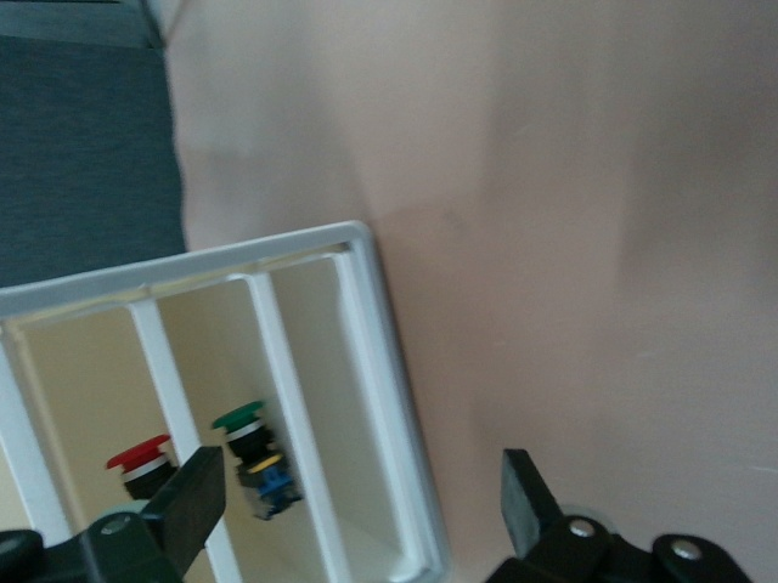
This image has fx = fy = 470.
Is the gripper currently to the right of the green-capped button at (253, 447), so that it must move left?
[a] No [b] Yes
[b] Yes
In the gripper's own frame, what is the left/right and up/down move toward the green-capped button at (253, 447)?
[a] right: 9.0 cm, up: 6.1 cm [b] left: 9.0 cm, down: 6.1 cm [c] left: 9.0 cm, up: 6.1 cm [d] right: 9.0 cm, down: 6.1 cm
[b] left: 9.0 cm, down: 6.1 cm
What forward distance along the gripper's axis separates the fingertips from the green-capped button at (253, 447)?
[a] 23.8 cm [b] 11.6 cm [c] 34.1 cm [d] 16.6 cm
[d] 16.6 cm
